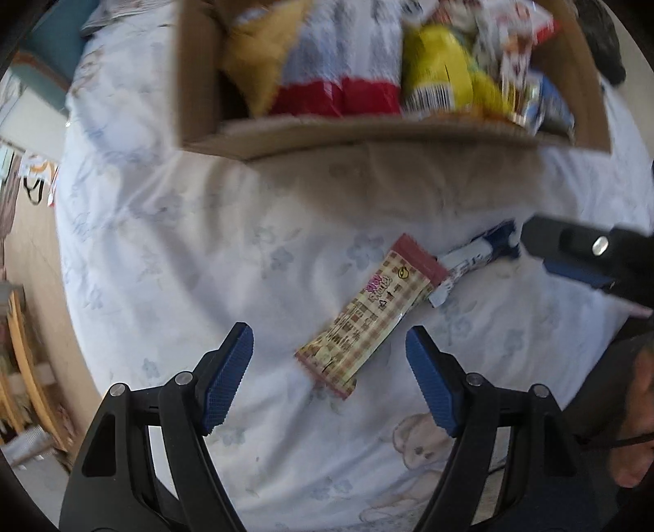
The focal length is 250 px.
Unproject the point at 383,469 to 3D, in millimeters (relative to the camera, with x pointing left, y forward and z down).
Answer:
(-39, 129, 144)

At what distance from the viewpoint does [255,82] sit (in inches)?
3.06

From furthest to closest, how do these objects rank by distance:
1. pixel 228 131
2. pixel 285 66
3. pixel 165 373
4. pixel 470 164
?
1. pixel 470 164
2. pixel 165 373
3. pixel 285 66
4. pixel 228 131

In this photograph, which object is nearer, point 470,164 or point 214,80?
point 214,80

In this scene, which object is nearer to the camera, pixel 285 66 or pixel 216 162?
pixel 285 66

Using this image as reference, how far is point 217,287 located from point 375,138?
0.13m

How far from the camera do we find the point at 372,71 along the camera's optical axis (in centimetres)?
9.8

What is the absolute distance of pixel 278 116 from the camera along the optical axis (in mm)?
101

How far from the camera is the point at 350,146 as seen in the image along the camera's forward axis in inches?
5.88

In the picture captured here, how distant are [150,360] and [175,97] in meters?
0.16

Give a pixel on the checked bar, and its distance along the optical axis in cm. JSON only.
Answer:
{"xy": [367, 311], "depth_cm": 13.8}

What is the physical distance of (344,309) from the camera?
14.1 centimetres

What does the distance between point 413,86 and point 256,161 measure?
0.10 meters

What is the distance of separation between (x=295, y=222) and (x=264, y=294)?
4.5 cm

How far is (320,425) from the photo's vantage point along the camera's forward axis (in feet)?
0.44

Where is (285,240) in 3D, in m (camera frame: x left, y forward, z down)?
(0.024, 0.143, -0.013)

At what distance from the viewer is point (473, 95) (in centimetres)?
9.9

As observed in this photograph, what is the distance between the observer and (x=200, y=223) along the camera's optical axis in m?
0.14
